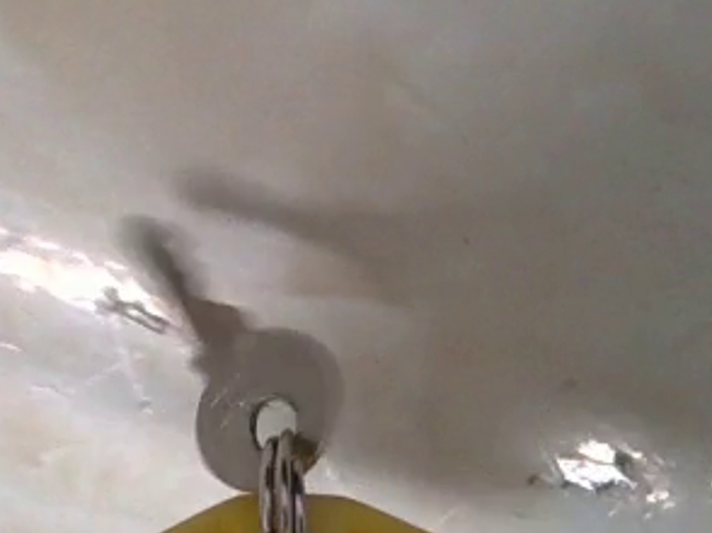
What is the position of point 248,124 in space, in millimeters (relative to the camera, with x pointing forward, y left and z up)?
(106, 12, 16)

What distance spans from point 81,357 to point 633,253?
0.066m

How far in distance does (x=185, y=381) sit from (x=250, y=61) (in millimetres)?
40

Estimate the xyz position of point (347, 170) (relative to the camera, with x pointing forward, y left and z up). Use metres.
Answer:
(0.106, 0.001, 0.011)

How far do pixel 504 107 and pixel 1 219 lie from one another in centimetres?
6.1

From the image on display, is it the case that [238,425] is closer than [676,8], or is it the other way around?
[676,8]

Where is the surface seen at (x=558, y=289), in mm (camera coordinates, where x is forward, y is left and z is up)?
(107, -22, -2)

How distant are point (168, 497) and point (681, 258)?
68mm

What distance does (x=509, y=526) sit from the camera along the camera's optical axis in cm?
11.7

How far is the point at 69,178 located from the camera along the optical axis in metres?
0.110

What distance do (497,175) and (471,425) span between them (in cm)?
3.0

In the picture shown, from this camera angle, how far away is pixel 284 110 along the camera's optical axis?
0.344ft

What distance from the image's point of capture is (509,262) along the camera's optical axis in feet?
0.351

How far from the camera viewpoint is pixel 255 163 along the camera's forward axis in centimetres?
10.7

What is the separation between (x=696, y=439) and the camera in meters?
0.111

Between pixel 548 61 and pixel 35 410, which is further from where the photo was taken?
pixel 35 410

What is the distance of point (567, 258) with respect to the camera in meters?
0.106

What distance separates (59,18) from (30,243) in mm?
28

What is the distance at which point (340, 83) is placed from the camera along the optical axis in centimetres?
10.3

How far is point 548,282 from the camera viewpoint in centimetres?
10.7
